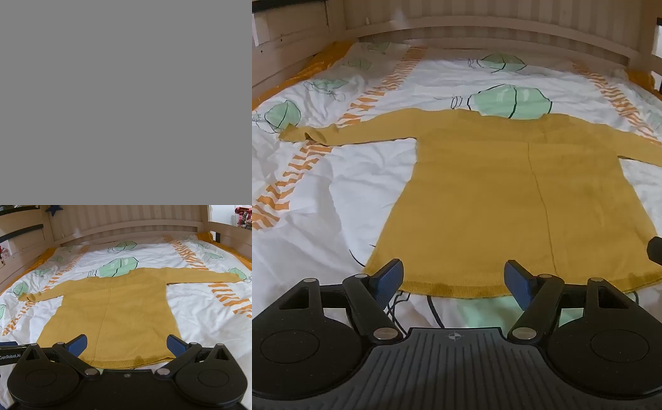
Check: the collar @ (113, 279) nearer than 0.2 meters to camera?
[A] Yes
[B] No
B
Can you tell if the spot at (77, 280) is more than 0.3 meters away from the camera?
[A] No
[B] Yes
B
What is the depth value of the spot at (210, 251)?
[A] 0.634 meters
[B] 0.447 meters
A
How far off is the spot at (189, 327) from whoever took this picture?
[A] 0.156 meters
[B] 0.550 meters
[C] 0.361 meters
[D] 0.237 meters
D
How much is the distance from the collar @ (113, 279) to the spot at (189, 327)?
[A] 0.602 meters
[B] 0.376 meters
B
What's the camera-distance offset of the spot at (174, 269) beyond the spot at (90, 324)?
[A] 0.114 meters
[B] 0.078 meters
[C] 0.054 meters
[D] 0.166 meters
D
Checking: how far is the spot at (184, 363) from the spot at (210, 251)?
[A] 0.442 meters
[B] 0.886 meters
B
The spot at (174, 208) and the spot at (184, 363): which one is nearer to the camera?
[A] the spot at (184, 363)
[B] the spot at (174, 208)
A
